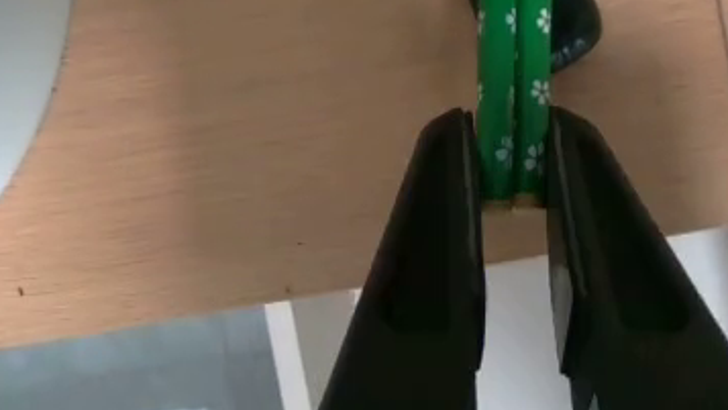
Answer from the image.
At what distance from the camera does the surface at x=557, y=98 appear?
[1] 309 millimeters
[2] 71 millimeters
[3] 149 millimeters
[4] 34 millimeters
-> 3
Which is closest to the camera between the surface at x=78, y=408 and the surface at x=133, y=19?
[1] the surface at x=133, y=19
[2] the surface at x=78, y=408
-> 1
What's the camera depth reading for the surface at x=123, y=68?
[1] 172 millimeters
[2] 318 millimeters
-> 1
Check whether the distance from the camera to the surface at x=663, y=35 is below 310 millimeters.
[1] Yes
[2] No
-> 1
